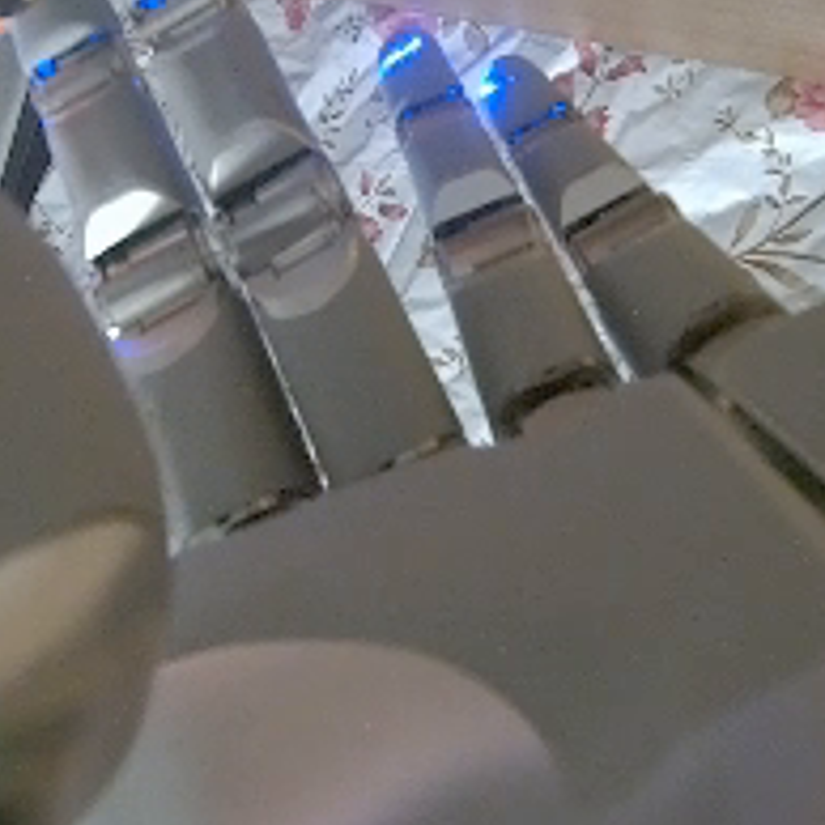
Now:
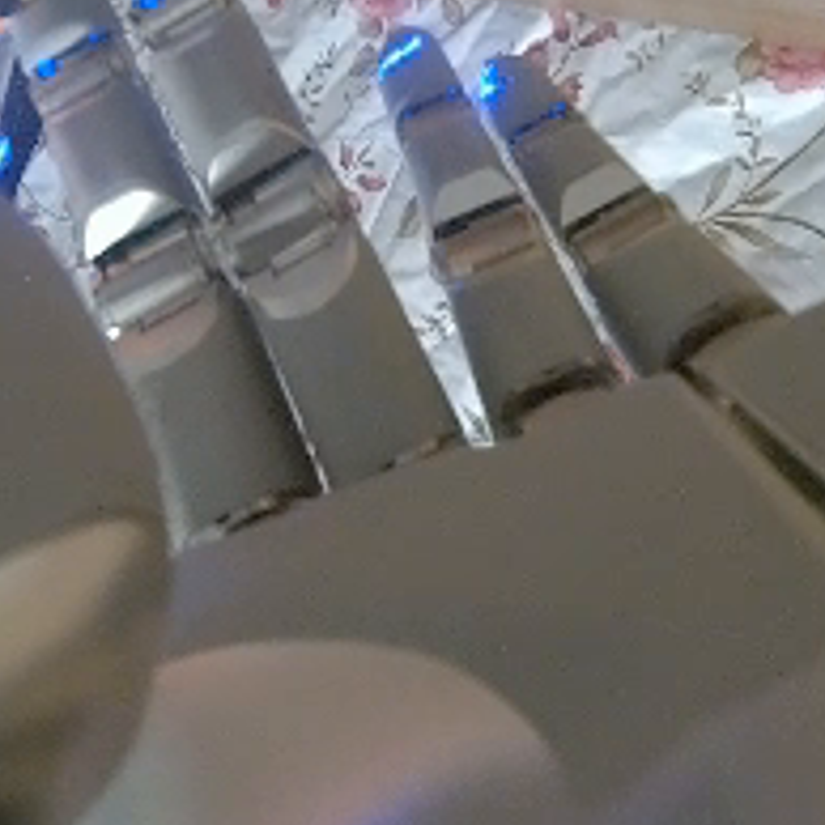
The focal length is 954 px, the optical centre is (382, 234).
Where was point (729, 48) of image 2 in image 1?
[759, 85]
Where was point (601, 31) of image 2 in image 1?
[628, 65]
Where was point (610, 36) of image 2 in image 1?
[637, 70]
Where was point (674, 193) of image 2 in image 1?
[692, 217]
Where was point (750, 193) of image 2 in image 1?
[780, 231]
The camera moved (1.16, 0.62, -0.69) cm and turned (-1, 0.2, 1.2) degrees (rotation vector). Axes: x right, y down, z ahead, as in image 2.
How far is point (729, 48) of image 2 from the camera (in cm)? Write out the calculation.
Match in image 1: (759, 85)
Lens distortion: small, but non-square pixels can throw off triangulation
Estimated depth ≈ 54.5 cm
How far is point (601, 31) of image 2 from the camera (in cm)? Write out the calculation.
Match in image 1: (628, 65)
Lens distortion: small, but non-square pixels can throw off triangulation
Estimated depth ≈ 58.7 cm
